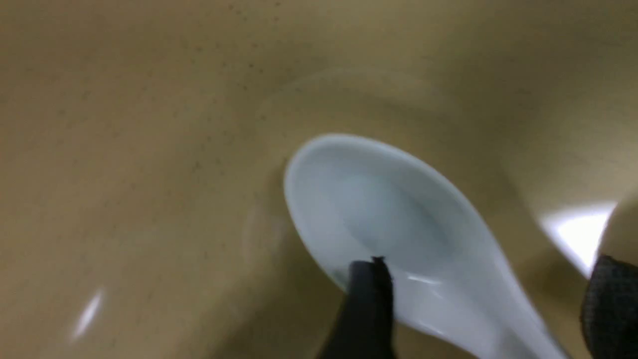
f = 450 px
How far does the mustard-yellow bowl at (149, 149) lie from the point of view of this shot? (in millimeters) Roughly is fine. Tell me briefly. Around 125 mm.
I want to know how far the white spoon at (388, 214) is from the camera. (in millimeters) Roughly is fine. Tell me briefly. Looks like 133 mm.
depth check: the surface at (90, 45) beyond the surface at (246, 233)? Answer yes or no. No.
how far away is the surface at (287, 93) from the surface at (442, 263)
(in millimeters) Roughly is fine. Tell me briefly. About 67 mm apart.
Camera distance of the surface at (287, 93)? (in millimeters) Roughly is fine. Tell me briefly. It's about 125 mm away.
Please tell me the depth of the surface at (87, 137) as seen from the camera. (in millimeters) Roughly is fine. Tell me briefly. 120 mm, roughly.
